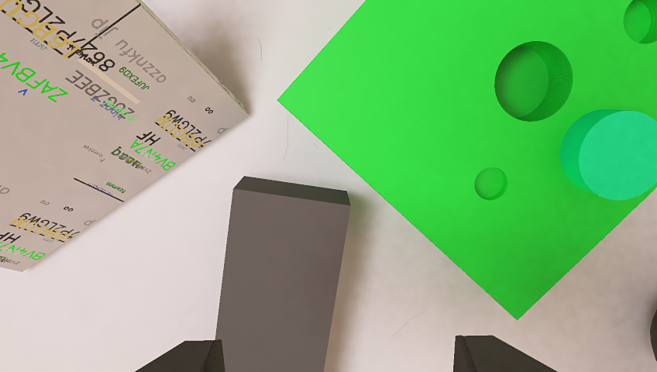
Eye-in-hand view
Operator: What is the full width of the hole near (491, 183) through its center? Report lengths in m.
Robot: 0.016 m
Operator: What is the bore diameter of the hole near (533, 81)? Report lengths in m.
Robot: 0.037 m
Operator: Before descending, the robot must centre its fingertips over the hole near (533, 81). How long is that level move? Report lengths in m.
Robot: 0.118 m
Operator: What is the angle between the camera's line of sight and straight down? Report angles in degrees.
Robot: 11°
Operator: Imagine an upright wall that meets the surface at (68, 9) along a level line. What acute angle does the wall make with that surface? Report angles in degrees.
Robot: 38°
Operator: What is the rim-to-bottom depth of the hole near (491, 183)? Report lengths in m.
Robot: 0.006 m
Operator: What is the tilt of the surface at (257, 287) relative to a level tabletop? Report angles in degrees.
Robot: 0°
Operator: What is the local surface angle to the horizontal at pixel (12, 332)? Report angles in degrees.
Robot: 0°
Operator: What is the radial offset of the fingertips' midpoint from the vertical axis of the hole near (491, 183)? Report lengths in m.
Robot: 0.081 m
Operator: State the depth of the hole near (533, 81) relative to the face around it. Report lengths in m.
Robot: 0.025 m
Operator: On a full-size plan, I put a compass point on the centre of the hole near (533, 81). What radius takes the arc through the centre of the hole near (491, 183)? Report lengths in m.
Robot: 0.051 m
